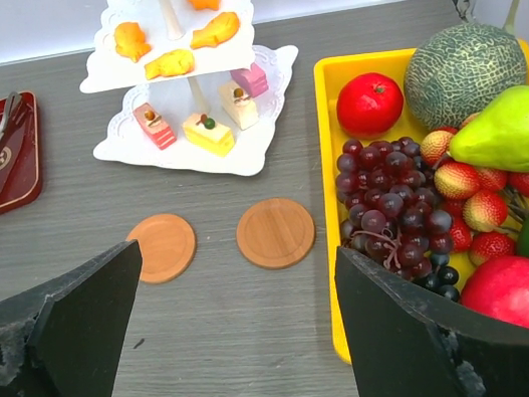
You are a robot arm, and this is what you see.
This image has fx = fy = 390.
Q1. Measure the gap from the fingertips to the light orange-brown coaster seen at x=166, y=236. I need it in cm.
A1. 33cm

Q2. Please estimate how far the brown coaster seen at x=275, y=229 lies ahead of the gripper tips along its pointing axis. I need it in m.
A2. 0.19m

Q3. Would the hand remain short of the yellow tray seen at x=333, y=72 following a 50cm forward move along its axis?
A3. No

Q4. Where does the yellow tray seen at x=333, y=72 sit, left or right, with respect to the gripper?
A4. Right

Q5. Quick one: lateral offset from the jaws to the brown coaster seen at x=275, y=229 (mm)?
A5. 39mm to the right

